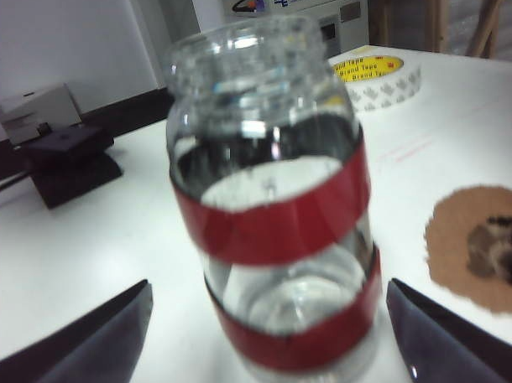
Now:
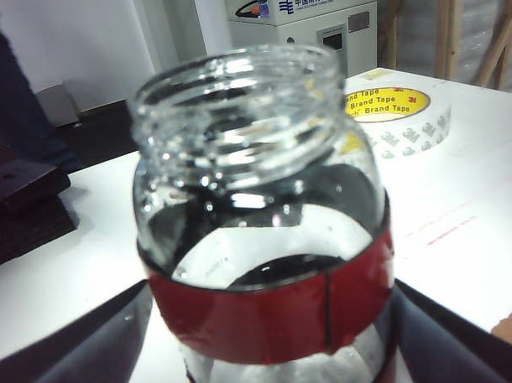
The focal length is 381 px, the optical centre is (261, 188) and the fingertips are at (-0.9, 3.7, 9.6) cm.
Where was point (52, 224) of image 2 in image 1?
[104, 171]
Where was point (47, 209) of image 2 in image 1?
[99, 161]
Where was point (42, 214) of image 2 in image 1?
[95, 164]
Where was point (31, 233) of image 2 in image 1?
[89, 178]
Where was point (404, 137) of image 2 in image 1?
[381, 91]
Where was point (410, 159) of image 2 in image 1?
[387, 109]
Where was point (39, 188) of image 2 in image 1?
[93, 144]
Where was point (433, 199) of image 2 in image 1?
[403, 133]
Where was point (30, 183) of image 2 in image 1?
[86, 139]
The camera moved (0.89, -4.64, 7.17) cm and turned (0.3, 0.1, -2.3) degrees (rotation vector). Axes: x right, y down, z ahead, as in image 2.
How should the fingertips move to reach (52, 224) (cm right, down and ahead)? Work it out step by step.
In image 1: (104, 171)
Lens distortion: small
Without the rotation = (104, 171) rotated by (-0.3, -0.1, 2.3) degrees = (104, 167)
Shift in y = 167 - 224 = -57 px
Pixels from centre = 167 - 188 = -21 px
Depth = (focal length * move down - pixels from centre * move ahead) / shift = (381 * (-4.64) - (-21) * 7.17) / (-57) = (-1767.84 - (-150.57)) / (-57) = -1617.27 / (-57) = 28.4 cm
Right of the camera = (x - centre x) * depth / focal length = (52 - 261) * 28.4 / 381 = -15.6 cm
Down from the camera = (y - centre y) * depth / focal length = (224 - 188) * 28.4 / 381 = 2.7 cm
From the fingertips = (right, down, depth) - fingertips = (-15.6, 2.7, 28.4) - (-0.9, 3.7, 9.6) = (-14.7, -1.0, 18.8) cm
Between the fingers? no
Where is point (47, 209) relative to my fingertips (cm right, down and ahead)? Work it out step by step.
In image 1: (99, 161)
Lens distortion: small
Without the rotation = (99, 161) rotated by (-0.3, -0.1, 2.3) degrees = (99, 156)
Shift in y = 156 - 209 = -53 px
Pixels from centre = 156 - 188 = -32 px
Depth = (focal length * move down - pixels from centre * move ahead) / shift = (381 * (-4.64) - (-32) * 7.17) / (-53) = (-1767.84 - (-229.44)) / (-53) = -1538.4 / (-53) = 29.0 cm
Right of the camera = (x - centre x) * depth / focal length = (47 - 261) * 29.0 / 381 = -16.3 cm
Down from the camera = (y - centre y) * depth / focal length = (209 - 188) * 29.0 / 381 = 1.6 cm
From the fingertips = (right, down, depth) - fingertips = (-16.3, 1.6, 29.0) - (-0.9, 3.7, 9.6) = (-15.4, -2.1, 19.4) cm
Between the fingers? no
